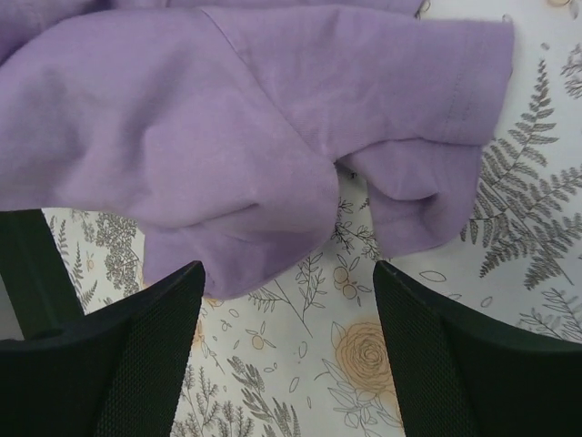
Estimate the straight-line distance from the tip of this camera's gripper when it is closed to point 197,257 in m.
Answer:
0.05

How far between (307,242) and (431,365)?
8.0 cm

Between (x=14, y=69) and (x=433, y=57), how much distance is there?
0.18 metres

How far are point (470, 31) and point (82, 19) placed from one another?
0.557 feet

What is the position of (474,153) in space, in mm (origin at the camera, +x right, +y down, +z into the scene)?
(85, -32, 165)

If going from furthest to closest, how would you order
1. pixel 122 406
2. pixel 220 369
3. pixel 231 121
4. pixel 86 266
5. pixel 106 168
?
pixel 86 266 → pixel 220 369 → pixel 106 168 → pixel 231 121 → pixel 122 406

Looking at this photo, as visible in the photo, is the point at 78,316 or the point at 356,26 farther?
the point at 78,316

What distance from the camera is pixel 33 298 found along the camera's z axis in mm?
380

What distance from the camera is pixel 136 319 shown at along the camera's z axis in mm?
87

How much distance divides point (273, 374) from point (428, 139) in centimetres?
16.9

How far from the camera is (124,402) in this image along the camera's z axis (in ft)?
0.26

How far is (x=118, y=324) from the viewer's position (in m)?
0.08

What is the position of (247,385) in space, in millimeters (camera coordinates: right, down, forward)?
(-30, 110, 241)

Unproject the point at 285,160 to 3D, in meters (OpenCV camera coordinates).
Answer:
(-0.002, -0.024, 0.137)

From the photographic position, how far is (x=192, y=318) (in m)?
0.13

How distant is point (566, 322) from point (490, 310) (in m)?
0.03

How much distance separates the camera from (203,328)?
10.16 inches

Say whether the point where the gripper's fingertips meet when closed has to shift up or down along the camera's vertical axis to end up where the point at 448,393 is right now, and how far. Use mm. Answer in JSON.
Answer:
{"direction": "down", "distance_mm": 19}

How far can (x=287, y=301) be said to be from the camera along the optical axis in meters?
0.22

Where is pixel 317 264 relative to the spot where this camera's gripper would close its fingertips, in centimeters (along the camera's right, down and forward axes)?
(1.7, 0.5, 6.1)

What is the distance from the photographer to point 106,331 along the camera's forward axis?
7.6 centimetres

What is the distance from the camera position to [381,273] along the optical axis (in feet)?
0.46

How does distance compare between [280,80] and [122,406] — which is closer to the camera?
[122,406]

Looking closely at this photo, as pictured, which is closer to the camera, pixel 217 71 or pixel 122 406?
pixel 122 406

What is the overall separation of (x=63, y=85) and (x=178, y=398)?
13.6cm

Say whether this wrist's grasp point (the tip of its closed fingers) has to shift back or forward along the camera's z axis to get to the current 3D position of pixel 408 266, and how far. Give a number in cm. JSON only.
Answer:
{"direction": "forward", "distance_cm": 3.5}

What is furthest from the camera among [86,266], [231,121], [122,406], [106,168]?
[86,266]
